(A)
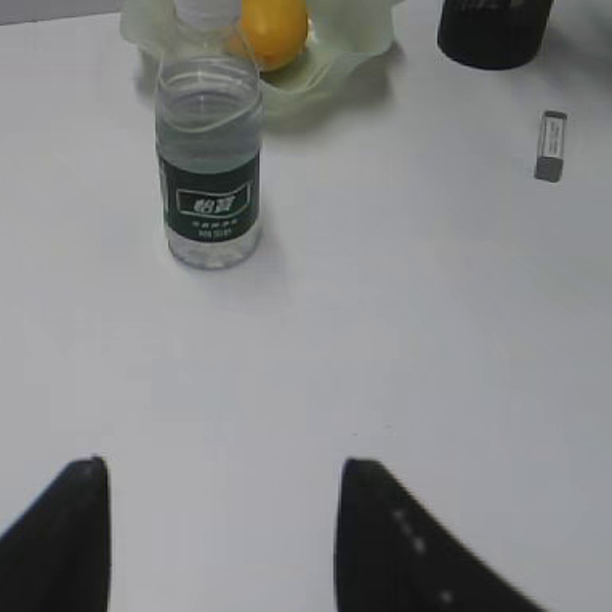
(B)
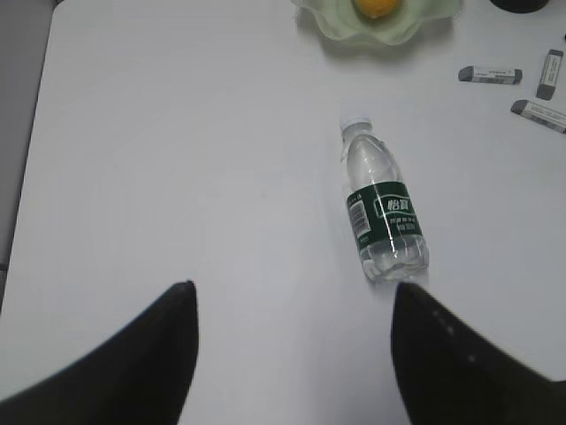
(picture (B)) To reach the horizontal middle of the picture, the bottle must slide left.
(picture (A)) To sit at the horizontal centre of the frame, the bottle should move right.
